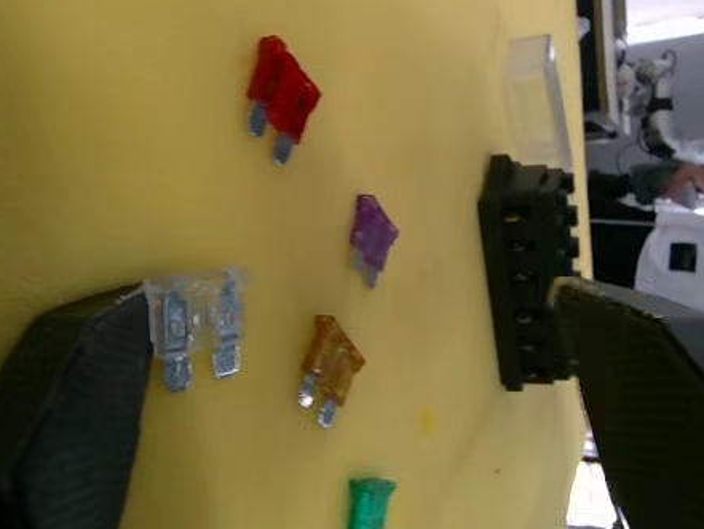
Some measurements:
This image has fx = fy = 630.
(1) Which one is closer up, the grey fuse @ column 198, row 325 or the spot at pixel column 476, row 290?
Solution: That's the grey fuse @ column 198, row 325.
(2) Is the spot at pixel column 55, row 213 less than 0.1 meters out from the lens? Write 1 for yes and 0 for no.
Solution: 1
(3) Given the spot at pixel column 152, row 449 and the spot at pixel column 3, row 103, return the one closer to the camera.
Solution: The spot at pixel column 3, row 103, I think.
